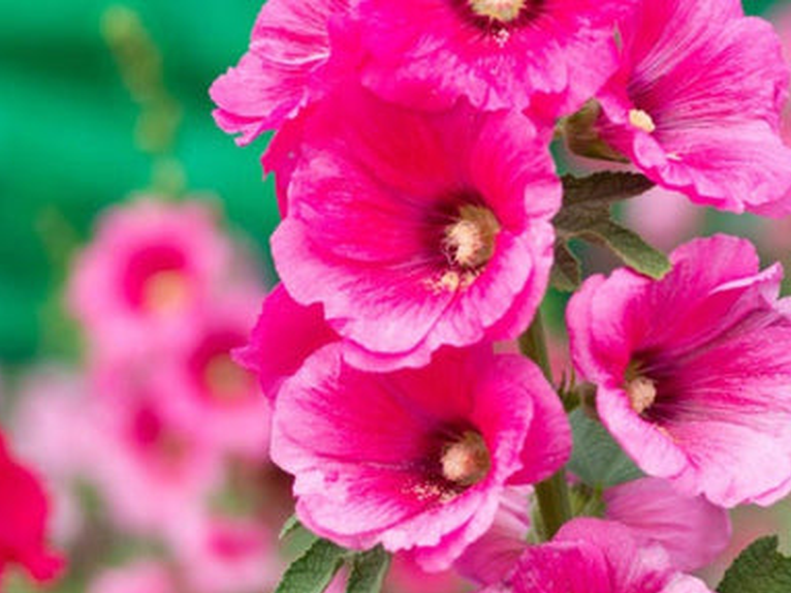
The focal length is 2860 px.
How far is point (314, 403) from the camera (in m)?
0.883
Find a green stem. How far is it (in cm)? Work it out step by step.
Location: (554, 484)
Edges: (540, 308), (556, 532)
Apparent size = sqrt((556 - 540)**2 + (532 - 308)**2) = 225 px
Real size ~ 7.3 cm
Distance = focal length * real size / apparent size = 2860 * 7.3 / 225 = 92.8 cm
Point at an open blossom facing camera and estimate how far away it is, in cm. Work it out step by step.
Location: (416, 447)
Edges: (275, 461), (568, 430)
Apparent size = sqrt((568 - 275)**2 + (461 - 430)**2) = 295 px
Real size ~ 9.1 cm
Distance = focal length * real size / apparent size = 2860 * 9.1 / 295 = 88.2 cm
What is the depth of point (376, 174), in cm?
88.3
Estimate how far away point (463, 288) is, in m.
0.877
